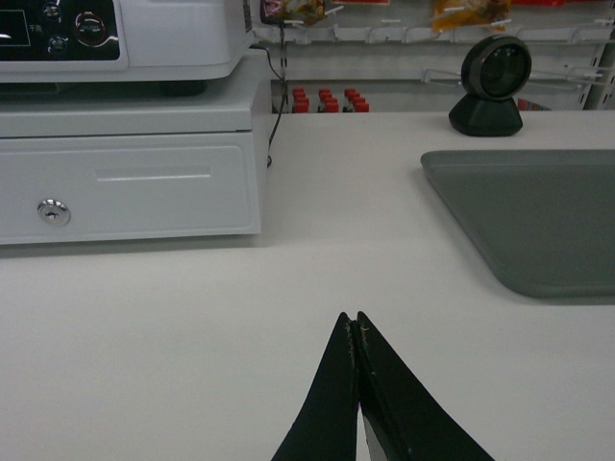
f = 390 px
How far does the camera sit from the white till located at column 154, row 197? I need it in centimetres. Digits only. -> 28.3
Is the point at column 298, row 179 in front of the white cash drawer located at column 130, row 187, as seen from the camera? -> no
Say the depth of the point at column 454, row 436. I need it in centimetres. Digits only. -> 6.2
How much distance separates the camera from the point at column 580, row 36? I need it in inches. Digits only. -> 41.6
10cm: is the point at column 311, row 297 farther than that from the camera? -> yes
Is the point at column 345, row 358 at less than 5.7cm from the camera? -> no
